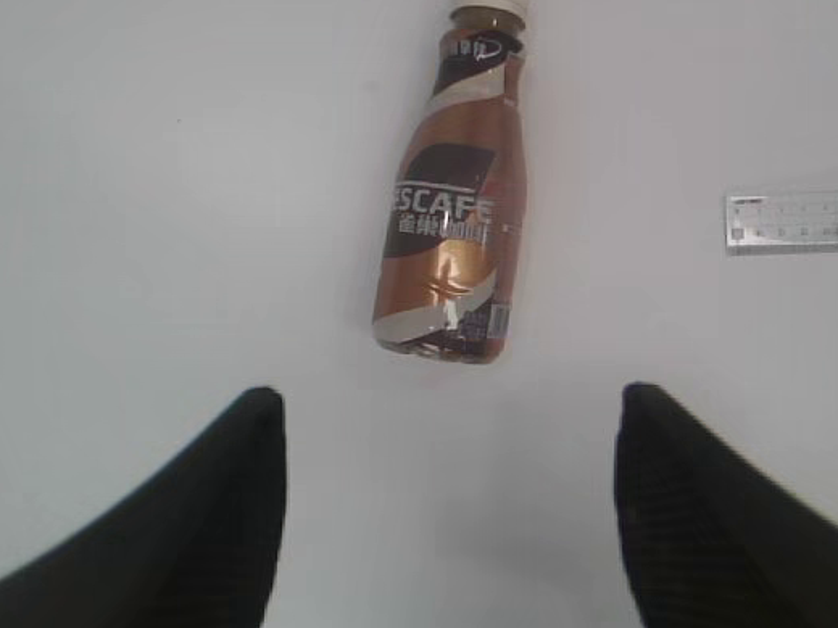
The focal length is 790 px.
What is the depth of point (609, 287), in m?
0.371
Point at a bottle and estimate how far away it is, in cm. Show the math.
Location: (458, 195)
Edges: (406, 154), (524, 173)
Span in the image = √((524 - 406)² + (173 - 154)²) = 120 px
True span ≈ 5.0 cm
Distance = focal length × true span / span in the image = 790 × 5.0 / 120 = 32.9 cm
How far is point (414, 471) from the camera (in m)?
0.366
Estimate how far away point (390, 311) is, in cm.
31.7
